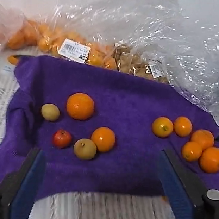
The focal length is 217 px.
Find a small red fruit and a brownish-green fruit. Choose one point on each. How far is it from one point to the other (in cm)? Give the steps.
Small red fruit: pixel (62, 138), depth ≈ 26.0 cm
Brownish-green fruit: pixel (85, 149), depth ≈ 25.6 cm
Offset across the image ≈ 3.1 cm
Depth offset = 26.0 - 25.6 = 0.4 cm
Total distance = √(offset across the image² + depth offset²) = √(3.1² + 0.4²) = 3.1 cm
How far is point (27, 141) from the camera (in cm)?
23.9
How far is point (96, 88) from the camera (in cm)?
38.1
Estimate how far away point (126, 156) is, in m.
0.29
